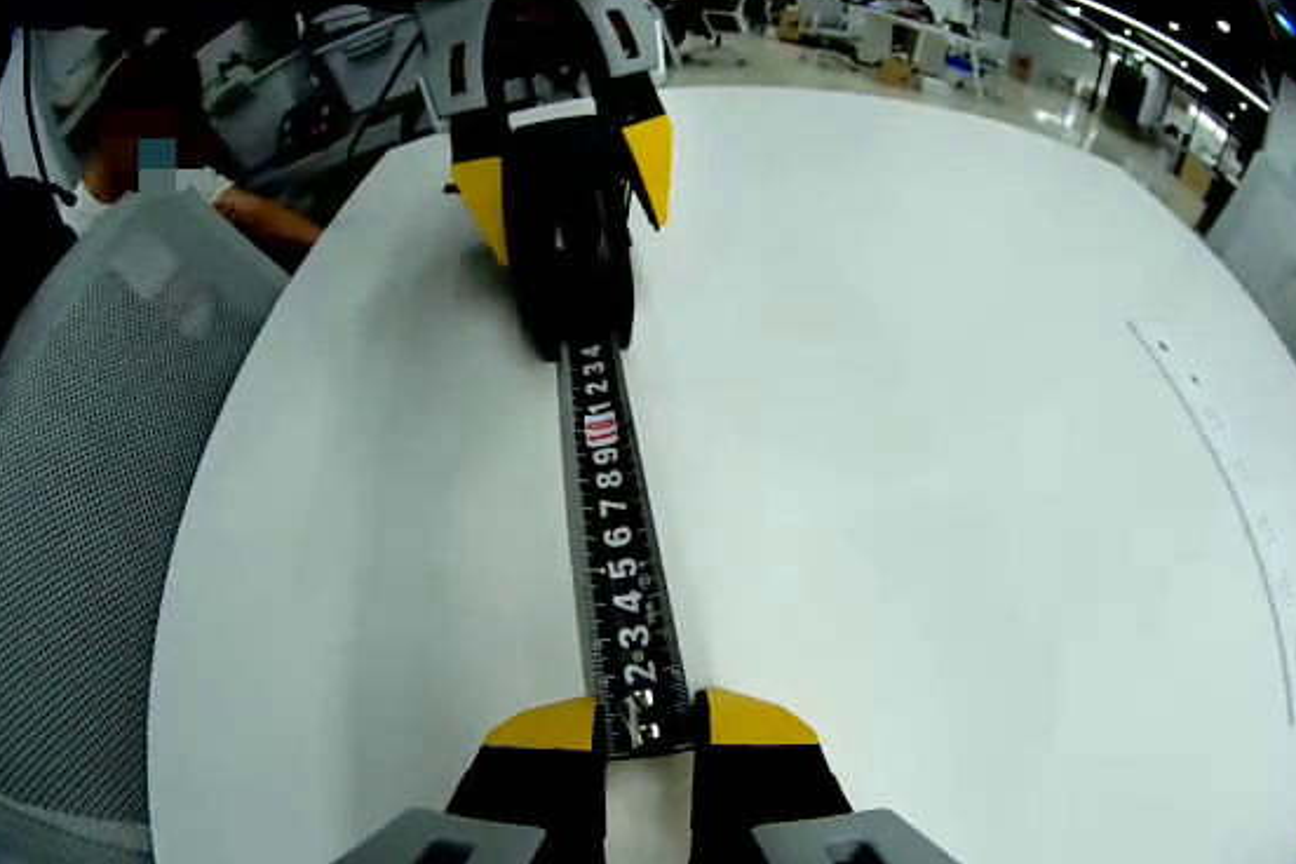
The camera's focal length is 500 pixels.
Query: Give your best guess for how wide the tape measure at (630, 644) is. Reply in plain English.
Result: Approximately 2.4 centimetres.
Query: camera to the tape measure at (630, 644) distance pls
Reply in plain English.
Result: Depth: 12.4 centimetres.
